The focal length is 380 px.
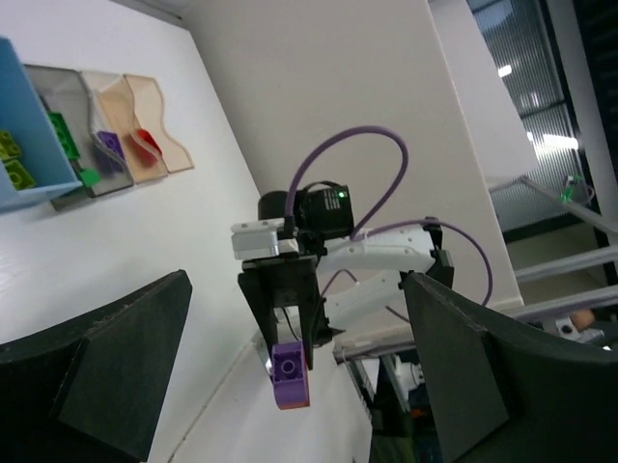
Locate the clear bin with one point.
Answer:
(97, 106)

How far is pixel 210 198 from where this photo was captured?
79.6 cm

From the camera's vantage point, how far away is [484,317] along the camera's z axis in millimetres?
94

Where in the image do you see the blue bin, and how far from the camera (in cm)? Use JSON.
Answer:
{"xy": [34, 116], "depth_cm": 40.9}

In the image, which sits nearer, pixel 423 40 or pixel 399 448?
pixel 423 40

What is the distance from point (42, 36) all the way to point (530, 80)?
3.820m

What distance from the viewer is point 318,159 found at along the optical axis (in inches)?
40.24

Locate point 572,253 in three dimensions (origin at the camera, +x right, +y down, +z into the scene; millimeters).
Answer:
(2621, 214, 3785)

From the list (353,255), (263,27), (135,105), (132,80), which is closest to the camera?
(353,255)

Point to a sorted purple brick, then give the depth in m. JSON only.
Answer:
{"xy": [108, 145], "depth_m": 0.544}

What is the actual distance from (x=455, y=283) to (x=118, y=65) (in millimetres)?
923

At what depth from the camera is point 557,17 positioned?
3165mm

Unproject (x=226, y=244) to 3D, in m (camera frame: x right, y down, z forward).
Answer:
(-0.181, 0.026, 0.796)

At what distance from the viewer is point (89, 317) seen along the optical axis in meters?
0.097

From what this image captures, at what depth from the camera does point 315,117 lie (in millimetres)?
993

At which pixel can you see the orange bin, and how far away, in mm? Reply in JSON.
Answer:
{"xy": [159, 116], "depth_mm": 648}

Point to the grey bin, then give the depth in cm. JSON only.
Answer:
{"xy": [58, 92], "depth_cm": 50.3}

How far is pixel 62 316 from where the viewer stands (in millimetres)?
427

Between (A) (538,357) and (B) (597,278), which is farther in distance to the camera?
(B) (597,278)

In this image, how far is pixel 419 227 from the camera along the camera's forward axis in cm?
59.4

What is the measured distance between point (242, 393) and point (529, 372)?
690 mm

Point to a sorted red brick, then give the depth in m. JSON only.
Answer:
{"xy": [145, 143], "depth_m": 0.585}

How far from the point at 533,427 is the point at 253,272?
0.343 m
